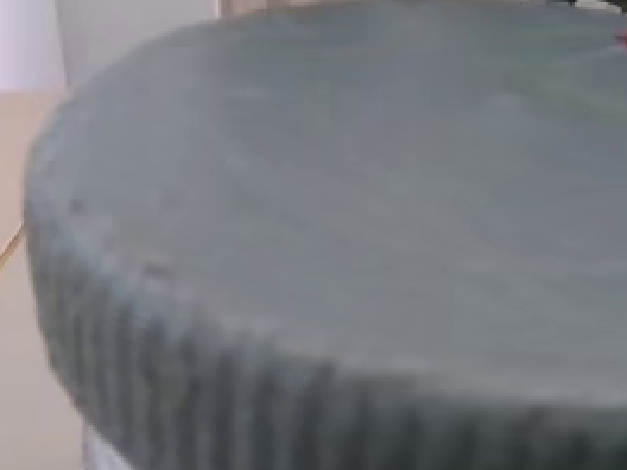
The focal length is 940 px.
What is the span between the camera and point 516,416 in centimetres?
4.4

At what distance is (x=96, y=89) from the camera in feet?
0.227

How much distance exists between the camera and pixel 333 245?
53 millimetres

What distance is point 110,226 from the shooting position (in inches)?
2.14

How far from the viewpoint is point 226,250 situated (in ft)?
0.172

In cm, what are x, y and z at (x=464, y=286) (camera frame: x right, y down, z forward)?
(0.8, 0.3, 5.0)

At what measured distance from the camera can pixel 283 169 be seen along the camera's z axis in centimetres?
6.0

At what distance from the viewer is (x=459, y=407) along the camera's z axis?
0.044 m

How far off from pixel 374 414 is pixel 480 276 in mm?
11

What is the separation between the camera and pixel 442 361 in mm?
45

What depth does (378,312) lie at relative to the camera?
4.8 centimetres

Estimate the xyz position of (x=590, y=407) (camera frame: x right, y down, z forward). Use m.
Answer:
(0.013, 0.008, 0.043)

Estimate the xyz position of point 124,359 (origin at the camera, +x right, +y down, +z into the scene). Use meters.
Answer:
(-0.011, 0.007, 0.052)

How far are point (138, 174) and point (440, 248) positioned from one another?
20 millimetres
